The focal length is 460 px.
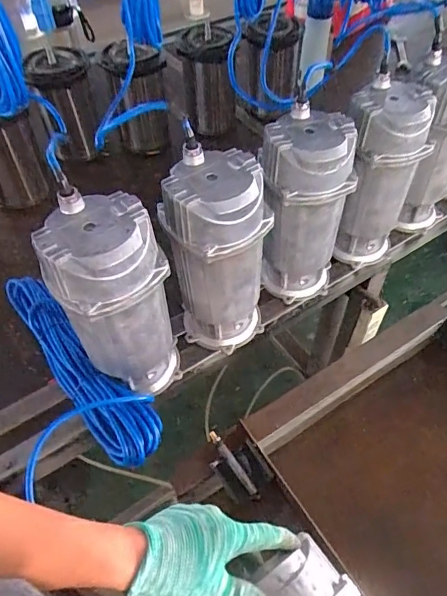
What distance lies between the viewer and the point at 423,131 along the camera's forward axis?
2.155 ft

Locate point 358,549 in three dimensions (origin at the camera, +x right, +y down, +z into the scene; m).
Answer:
(0.238, 0.444, 0.805)

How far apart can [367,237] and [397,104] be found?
0.753 feet

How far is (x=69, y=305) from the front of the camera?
524 millimetres

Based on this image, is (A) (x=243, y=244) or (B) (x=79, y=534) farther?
(A) (x=243, y=244)

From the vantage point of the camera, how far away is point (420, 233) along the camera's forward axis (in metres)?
0.916

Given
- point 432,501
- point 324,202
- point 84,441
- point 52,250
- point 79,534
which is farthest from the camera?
point 432,501

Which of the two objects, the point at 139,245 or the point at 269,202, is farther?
the point at 269,202

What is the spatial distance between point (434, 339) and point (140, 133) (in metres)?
0.764

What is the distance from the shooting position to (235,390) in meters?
1.547

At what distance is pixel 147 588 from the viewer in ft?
1.289

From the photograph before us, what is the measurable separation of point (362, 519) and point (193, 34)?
110.3 cm

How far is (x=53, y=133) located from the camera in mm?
1003

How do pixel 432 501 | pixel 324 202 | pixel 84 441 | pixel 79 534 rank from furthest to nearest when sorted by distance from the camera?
pixel 432 501
pixel 84 441
pixel 324 202
pixel 79 534

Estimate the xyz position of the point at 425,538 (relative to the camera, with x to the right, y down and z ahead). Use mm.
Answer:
(349, 415, 781)

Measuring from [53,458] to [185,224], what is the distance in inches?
15.67

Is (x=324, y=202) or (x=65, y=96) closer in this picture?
(x=324, y=202)

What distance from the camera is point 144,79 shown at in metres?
1.024

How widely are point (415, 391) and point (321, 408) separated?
0.727 feet

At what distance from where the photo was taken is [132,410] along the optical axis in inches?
25.09

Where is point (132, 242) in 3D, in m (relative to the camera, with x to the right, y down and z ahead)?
(-0.097, -0.060, 0.495)

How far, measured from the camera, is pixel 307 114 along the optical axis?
0.636 metres

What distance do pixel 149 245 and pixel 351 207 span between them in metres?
0.396
